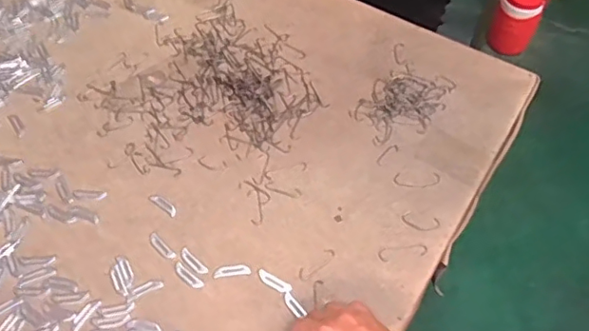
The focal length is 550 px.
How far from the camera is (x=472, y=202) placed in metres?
0.583

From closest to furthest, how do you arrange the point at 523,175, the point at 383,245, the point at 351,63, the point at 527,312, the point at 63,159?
the point at 383,245 < the point at 63,159 < the point at 351,63 < the point at 527,312 < the point at 523,175

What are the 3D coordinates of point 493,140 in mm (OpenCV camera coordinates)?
(222, -28, 615)

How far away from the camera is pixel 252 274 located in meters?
0.534

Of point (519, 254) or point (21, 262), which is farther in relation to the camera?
point (519, 254)

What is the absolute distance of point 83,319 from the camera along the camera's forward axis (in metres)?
0.516

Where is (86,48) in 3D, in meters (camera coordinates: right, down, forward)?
(-0.266, -0.150, 0.705)

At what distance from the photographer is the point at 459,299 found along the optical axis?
1.345 meters

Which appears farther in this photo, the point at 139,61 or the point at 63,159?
the point at 139,61

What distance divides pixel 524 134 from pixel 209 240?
1305 mm

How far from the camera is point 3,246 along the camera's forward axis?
557 millimetres

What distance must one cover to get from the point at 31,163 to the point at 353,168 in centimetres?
35.7

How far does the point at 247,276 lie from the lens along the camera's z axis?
0.532m

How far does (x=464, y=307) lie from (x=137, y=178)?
3.277ft

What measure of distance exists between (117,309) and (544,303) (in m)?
1.186

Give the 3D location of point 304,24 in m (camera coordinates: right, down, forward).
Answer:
(0.013, -0.182, 0.712)

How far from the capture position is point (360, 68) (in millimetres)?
673

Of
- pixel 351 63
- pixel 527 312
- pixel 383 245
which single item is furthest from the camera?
pixel 527 312

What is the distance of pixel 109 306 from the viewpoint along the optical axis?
52.3 cm

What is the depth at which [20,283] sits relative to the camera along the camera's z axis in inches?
21.04

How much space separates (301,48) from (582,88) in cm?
135.5

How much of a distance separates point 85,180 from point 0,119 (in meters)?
0.147

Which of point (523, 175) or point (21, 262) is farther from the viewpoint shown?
point (523, 175)
